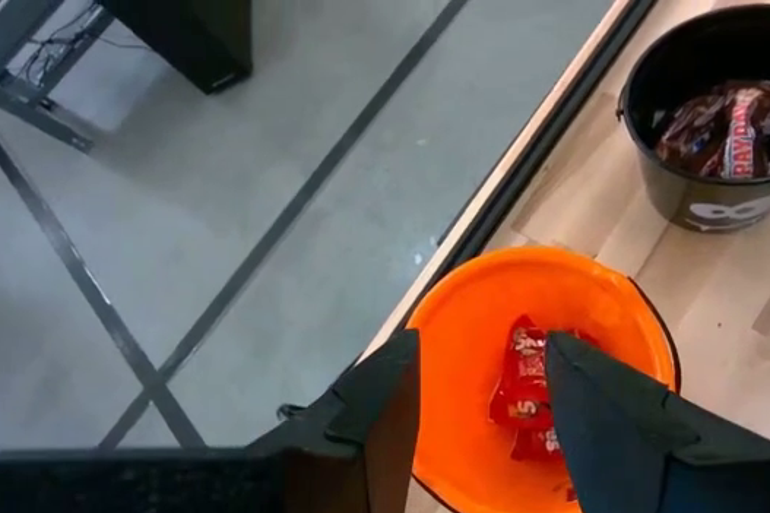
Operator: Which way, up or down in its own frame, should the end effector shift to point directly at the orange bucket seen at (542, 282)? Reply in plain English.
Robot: In gripper coordinates, pointing straight at the orange bucket seen at (542, 282) requires the gripper to move down.
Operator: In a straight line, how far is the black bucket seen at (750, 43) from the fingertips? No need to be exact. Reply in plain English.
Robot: The black bucket seen at (750, 43) is 375 mm away.
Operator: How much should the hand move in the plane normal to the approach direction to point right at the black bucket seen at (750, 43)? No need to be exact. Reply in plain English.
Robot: The sideways and vertical offset from the gripper's axis to the black bucket seen at (750, 43) is 219 mm right and 94 mm up.
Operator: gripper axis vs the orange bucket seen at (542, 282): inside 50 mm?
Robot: No
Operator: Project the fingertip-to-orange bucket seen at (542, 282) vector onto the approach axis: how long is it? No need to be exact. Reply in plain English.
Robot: Roughly 203 mm ahead of the tips.
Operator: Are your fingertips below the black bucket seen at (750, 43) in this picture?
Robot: Yes.
